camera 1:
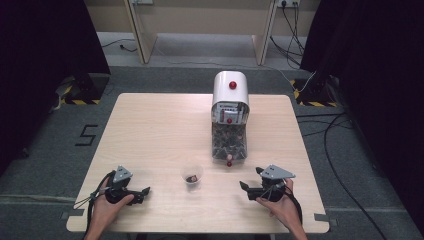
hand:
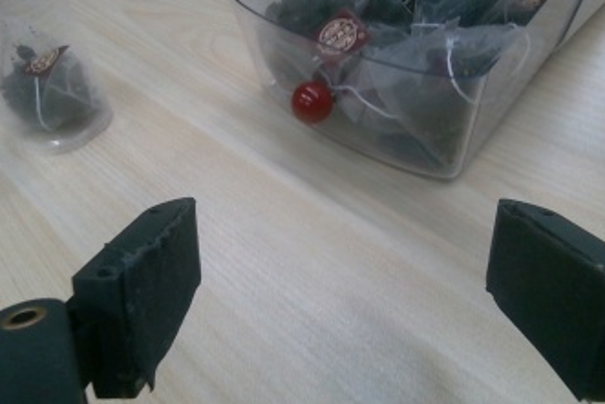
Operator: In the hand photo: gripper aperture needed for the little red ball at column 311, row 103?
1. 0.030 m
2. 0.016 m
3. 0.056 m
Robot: 2
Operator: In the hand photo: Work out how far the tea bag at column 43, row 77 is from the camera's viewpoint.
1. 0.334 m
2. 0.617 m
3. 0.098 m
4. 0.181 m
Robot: 4
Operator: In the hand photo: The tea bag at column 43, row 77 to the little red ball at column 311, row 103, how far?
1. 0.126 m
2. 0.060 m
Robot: 1
